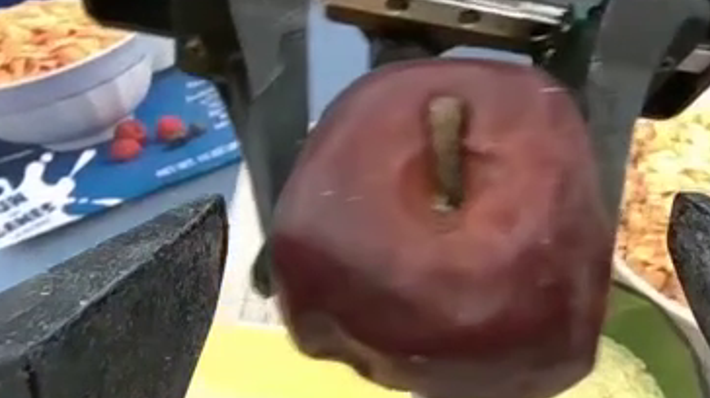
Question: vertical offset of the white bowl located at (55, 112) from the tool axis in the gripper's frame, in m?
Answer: 0.066 m down.

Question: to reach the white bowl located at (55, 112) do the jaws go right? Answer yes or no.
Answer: No.

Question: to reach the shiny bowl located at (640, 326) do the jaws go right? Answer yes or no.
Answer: Yes.

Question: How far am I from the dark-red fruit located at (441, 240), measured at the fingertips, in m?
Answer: 0.014 m.

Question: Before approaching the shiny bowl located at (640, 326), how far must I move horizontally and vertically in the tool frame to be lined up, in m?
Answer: 0.082 m right; 0.100 m down.

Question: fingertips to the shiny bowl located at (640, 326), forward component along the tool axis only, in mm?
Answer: 102 mm.

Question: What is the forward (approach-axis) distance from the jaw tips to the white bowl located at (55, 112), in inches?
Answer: 9.9 in.

